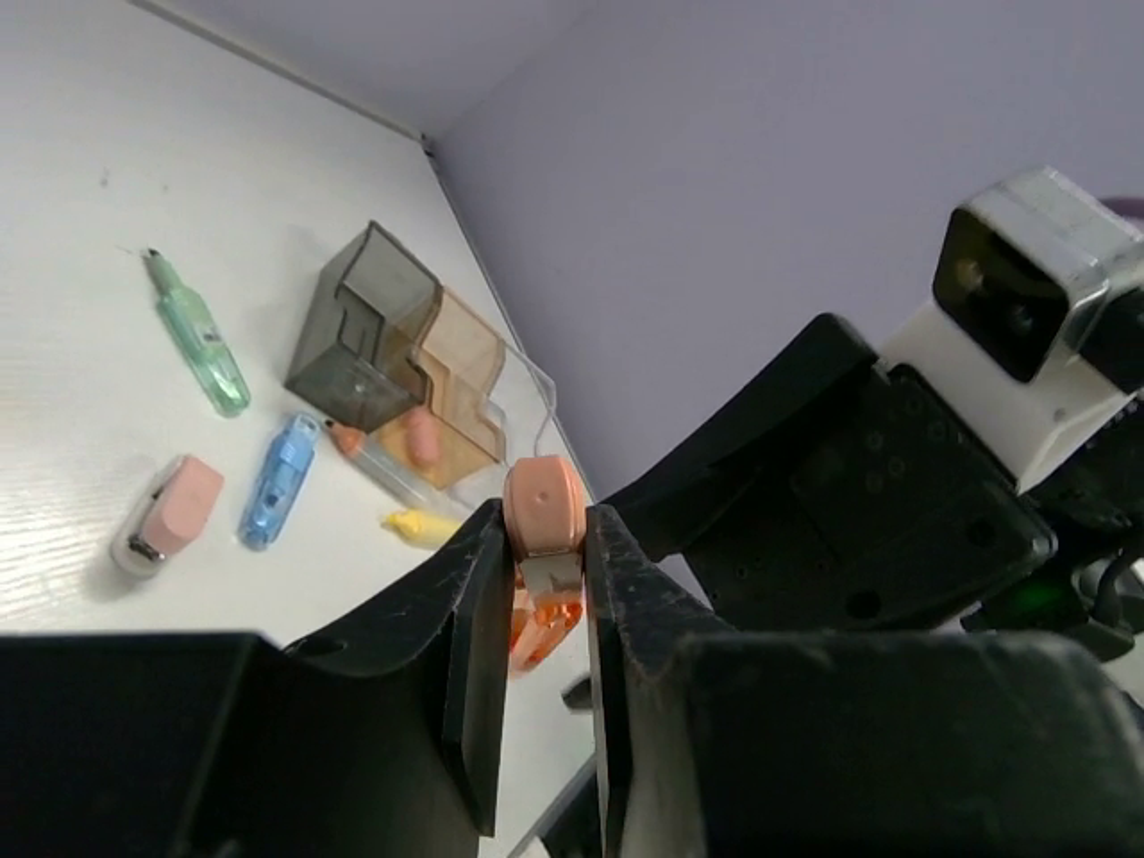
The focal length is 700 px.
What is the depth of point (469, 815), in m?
0.074
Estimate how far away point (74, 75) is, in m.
0.460
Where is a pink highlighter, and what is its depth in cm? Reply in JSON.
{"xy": [168, 519], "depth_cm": 33.2}
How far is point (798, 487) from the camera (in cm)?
20.9
